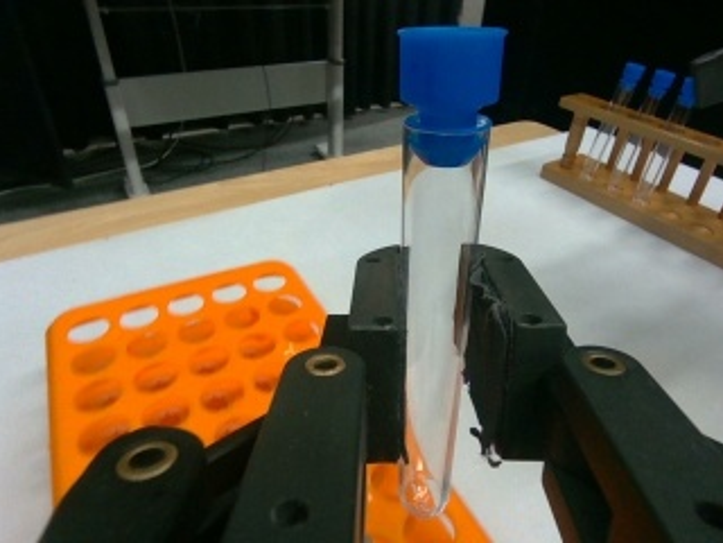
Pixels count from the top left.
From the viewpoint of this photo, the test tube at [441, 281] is eight centimetres away.
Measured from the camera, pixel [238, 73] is one hundred sixty-seven centimetres away.
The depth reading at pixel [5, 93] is one hundred thirty-nine centimetres.
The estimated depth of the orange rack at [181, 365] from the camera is twenty-two centimetres.
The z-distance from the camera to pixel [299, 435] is six centimetres.
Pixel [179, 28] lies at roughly one hundred seventy-eight centimetres from the camera.
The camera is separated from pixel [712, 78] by twenty-four centimetres.
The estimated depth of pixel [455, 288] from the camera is eight centimetres.
